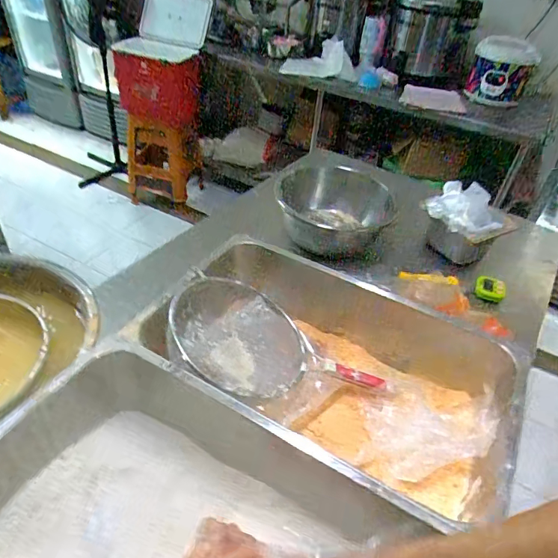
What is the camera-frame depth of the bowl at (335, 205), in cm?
113.4
